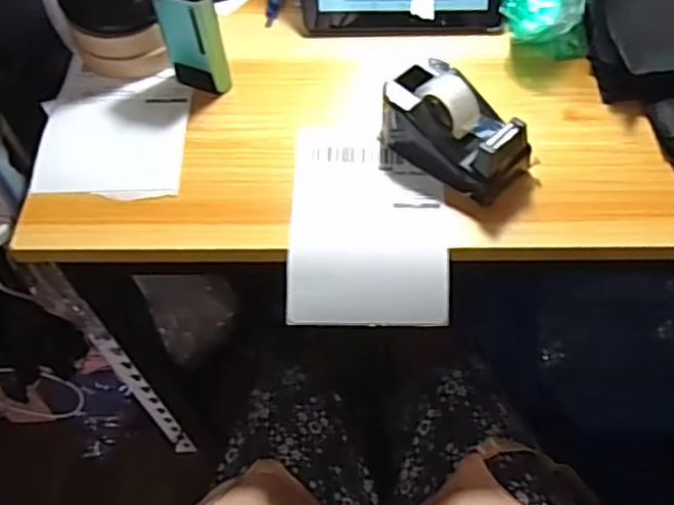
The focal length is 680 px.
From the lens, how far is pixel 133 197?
460 mm

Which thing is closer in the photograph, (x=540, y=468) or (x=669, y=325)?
(x=540, y=468)

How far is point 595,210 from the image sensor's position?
43.6cm

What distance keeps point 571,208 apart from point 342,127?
170mm

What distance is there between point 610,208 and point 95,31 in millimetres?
389

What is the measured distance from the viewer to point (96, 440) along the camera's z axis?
1.042 metres

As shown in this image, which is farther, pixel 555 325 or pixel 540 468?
pixel 555 325

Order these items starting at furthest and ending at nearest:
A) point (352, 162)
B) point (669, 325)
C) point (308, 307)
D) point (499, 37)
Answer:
1. point (669, 325)
2. point (499, 37)
3. point (352, 162)
4. point (308, 307)

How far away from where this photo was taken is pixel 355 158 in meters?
0.468

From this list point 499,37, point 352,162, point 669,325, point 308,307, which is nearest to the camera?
point 308,307

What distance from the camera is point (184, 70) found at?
0.512m

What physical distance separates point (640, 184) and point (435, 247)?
15.0 centimetres

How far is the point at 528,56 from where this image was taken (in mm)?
513

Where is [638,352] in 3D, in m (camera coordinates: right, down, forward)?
(0.396, 0.131, 0.874)

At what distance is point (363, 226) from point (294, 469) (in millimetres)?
213

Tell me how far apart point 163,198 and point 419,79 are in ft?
0.623

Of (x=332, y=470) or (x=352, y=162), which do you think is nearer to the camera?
(x=352, y=162)

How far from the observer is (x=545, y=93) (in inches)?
19.45

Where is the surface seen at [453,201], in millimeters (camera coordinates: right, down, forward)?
(77, -33, 444)

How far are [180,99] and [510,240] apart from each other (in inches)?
10.38

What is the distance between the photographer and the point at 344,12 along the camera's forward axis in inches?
20.83

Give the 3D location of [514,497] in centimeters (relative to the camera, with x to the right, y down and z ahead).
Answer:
(13.0, 17.9, 48.9)

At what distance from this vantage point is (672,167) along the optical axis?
0.450m
